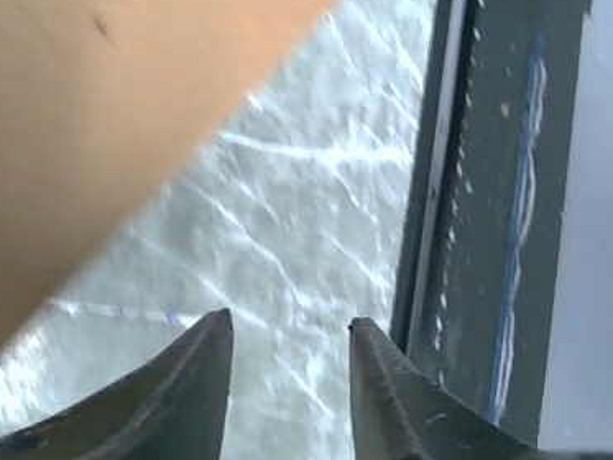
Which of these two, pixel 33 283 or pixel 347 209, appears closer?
pixel 33 283

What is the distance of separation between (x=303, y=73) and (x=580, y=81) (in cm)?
25.6

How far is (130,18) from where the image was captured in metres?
0.14

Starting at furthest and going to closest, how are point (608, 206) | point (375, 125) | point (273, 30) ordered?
point (608, 206) > point (375, 125) > point (273, 30)

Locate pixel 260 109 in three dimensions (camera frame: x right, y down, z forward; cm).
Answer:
(-2.0, -5.4, 29.0)

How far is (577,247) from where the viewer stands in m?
0.46

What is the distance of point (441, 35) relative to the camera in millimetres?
369

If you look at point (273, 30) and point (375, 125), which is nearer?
point (273, 30)

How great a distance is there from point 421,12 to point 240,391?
225 mm

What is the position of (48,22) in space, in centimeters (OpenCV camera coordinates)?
(-5.1, -4.1, 13.0)

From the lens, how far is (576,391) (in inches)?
18.25

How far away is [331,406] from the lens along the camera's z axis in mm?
318

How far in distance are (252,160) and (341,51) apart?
0.08 m

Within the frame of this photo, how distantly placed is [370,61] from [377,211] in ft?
0.25

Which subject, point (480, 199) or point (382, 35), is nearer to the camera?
point (382, 35)

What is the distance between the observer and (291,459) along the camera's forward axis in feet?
0.99

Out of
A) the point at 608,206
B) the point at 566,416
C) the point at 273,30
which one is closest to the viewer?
the point at 273,30

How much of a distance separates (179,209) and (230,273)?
0.121 feet

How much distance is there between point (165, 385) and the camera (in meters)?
0.10

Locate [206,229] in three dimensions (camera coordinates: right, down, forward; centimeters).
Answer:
(-4.2, 0.0, 27.2)

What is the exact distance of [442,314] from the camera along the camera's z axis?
14.57 inches

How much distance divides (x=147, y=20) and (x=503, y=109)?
0.31m

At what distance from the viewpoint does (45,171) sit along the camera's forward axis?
5.09 inches
